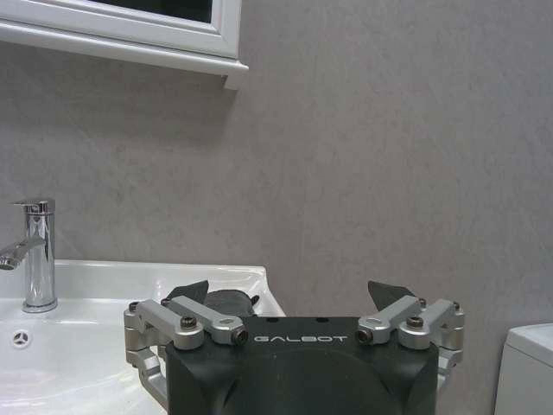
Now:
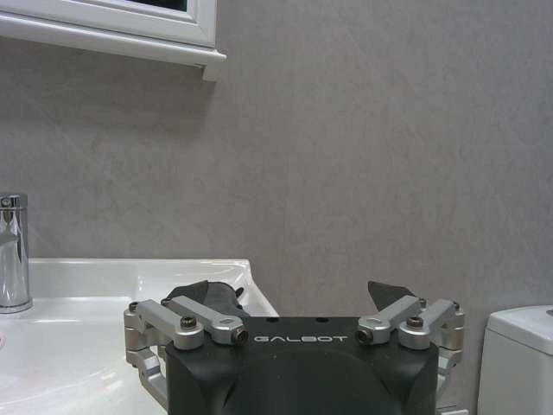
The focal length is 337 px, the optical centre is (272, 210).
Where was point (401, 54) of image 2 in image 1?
[425, 63]
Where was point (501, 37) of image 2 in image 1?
[532, 45]
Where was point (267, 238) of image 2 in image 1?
[284, 245]
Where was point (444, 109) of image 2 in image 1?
[468, 119]
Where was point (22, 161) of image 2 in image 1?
[51, 166]
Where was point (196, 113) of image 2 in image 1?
[217, 121]
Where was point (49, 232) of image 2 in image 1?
[74, 234]
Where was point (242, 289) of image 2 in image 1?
[257, 297]
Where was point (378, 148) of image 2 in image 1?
[399, 158]
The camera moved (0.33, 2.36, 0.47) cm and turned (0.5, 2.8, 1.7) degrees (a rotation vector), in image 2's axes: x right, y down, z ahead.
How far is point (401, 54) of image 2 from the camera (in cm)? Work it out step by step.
Match in image 1: (425, 63)
Lens distortion: small
Corrected for the turn = (425, 63) rotated by (-0.5, -2.8, -1.7) degrees = (401, 65)
Disparity in y = 65 - 54 = 11 px
Pixels from centre = 65 - 210 = -145 px
Depth = (focal length * move down - pixels from centre * move ahead) / disparity = (337 * 2.36 - (-145) * 0.47) / 11 = (795.32 - (-68.15)) / 11 = 863.47 / 11 = 78.5 cm
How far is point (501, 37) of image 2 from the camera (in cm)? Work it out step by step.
Match in image 1: (532, 45)
Lens distortion: small
Corrected for the turn = (532, 45) rotated by (-0.5, -2.8, -1.7) degrees = (501, 47)
Disparity in y = 47 - 37 = 10 px
Pixels from centre = 47 - 210 = -163 px
Depth = (focal length * move down - pixels from centre * move ahead) / disparity = (337 * 2.36 - (-163) * 0.47) / 10 = (795.32 - (-76.61)) / 10 = 871.93 / 10 = 87.2 cm
